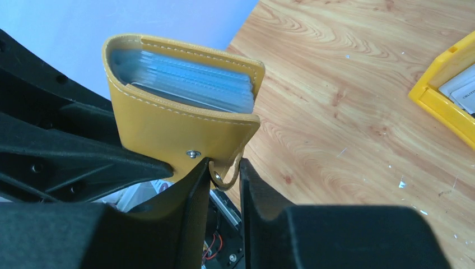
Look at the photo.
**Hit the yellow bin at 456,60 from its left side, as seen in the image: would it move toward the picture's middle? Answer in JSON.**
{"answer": "no"}

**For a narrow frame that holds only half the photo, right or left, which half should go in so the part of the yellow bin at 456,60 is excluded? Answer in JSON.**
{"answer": "left"}

